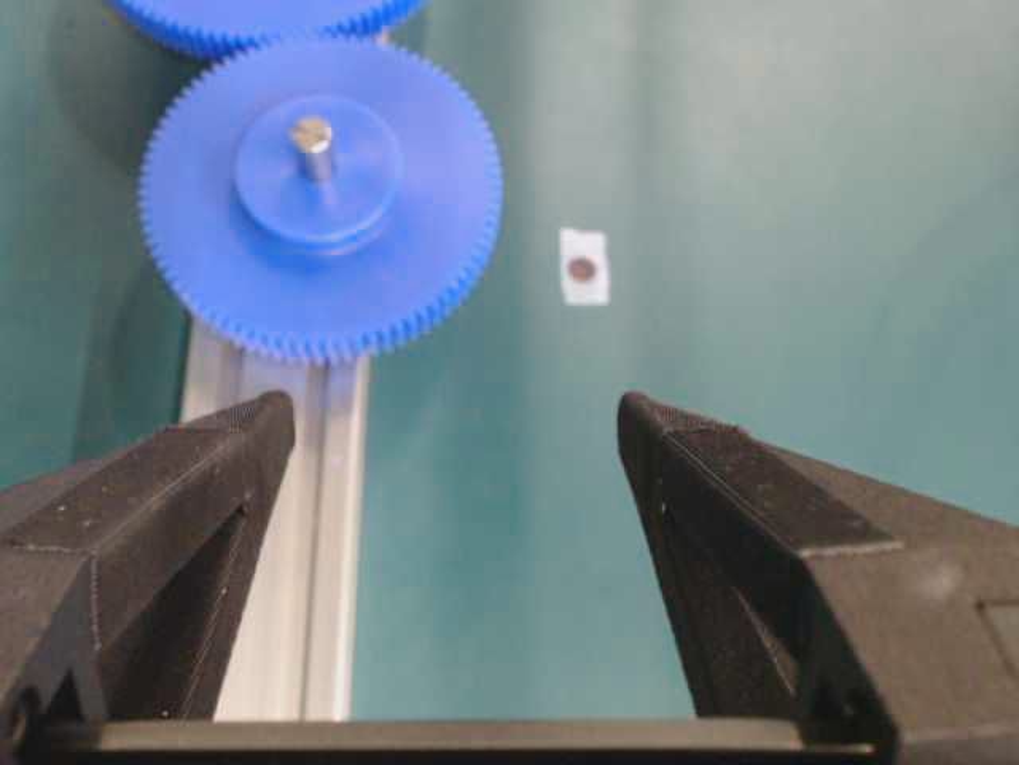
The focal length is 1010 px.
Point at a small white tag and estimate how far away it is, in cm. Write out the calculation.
Pixel: (585, 278)
Edges: (561, 266), (609, 266)
Span in the image = 609 - 561 = 48 px
Real span ≈ 1.9 cm
Depth = focal length × real span / span in the image = 1010 × 1.9 / 48 = 40.0 cm
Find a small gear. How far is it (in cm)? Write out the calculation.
Pixel: (320, 195)
Edges: (140, 200), (500, 200)
Span in the image = 500 - 140 = 360 px
Real span ≈ 12.0 cm
Depth = focal length × real span / span in the image = 1010 × 12.0 / 360 = 33.7 cm
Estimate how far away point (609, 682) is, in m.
0.34
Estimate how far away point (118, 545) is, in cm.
9.7
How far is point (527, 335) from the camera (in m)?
0.38
